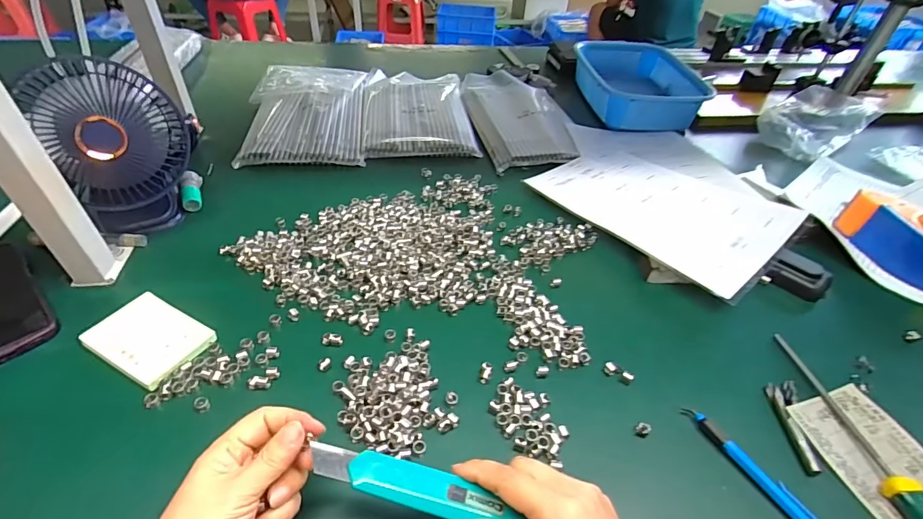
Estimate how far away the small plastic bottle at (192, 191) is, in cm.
57.0
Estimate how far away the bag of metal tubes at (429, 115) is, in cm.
80.0
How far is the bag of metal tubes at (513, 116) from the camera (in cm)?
80.8
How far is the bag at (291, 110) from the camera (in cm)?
75.9
